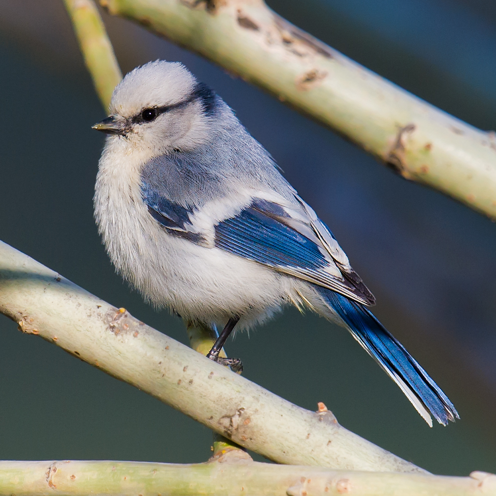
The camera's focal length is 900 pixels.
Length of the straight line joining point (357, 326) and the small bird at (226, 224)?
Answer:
approximately 4.2 cm
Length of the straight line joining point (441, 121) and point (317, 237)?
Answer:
approximately 8.9 cm
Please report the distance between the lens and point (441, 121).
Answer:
approximately 14.7 cm
